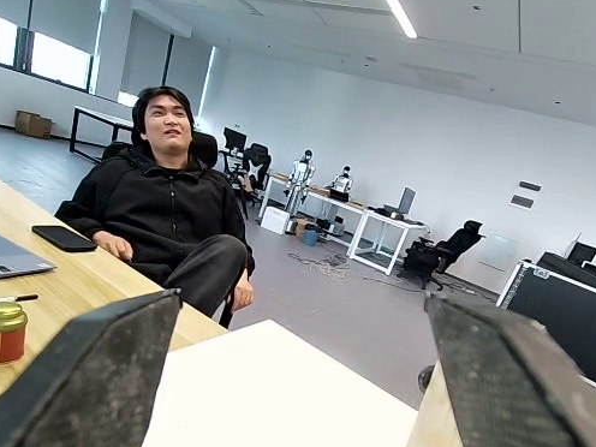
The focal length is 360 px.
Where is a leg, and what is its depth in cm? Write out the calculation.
Position in the image: (207, 274)
Edges: (188, 255), (233, 285)
Apparent size = √((233 − 188)² + (285 − 255)²) = 54 px
Real size ≈ 14.0 cm
Depth = focal length × real size / apparent size = 360 × 14.0 / 54 = 93.3 cm
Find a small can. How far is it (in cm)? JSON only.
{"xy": [1, 321], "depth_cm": 46.8}
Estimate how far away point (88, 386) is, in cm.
6.1
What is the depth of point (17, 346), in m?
0.489
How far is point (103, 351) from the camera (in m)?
0.065
